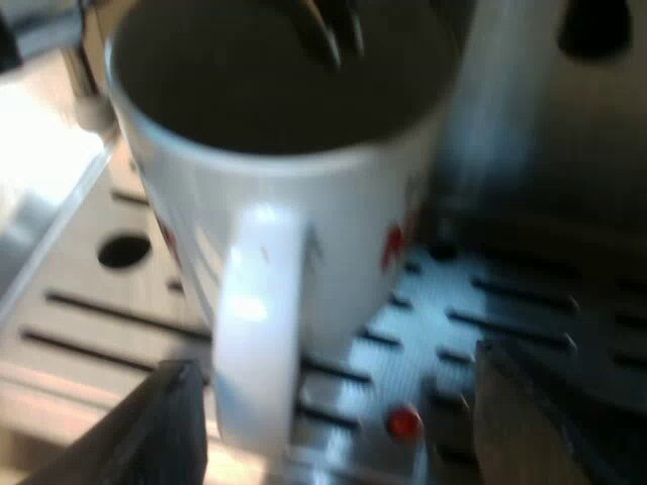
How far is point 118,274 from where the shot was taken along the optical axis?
0.217 metres

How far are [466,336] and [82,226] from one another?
14.4 centimetres

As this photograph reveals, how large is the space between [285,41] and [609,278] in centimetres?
15.0

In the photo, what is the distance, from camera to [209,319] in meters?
0.194

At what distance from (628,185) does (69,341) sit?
191mm

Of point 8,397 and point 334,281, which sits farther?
point 8,397

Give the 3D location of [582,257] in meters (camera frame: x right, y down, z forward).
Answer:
(0.092, 0.001, 0.228)

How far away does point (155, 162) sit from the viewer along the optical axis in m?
0.134

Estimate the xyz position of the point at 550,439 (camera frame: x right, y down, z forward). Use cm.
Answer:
(3.3, 2.8, 9.5)

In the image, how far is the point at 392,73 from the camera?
137mm

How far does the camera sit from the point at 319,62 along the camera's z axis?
134 mm

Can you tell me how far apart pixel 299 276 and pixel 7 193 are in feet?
0.706

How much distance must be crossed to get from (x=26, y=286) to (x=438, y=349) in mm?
142

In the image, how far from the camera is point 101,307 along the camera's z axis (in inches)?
8.27

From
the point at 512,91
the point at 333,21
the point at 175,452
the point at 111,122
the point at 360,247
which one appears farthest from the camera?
the point at 111,122

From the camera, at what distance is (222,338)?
0.119 meters

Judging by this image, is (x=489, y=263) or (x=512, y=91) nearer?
(x=512, y=91)

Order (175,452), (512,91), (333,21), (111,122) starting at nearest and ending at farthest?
(175,452), (333,21), (512,91), (111,122)

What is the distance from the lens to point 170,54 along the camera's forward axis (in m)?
0.142

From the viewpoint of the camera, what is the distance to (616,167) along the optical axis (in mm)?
201

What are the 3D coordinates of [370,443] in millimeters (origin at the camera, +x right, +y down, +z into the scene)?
(11, 58, 188)

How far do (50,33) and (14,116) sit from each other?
0.253 metres

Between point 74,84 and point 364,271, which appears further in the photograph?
point 74,84
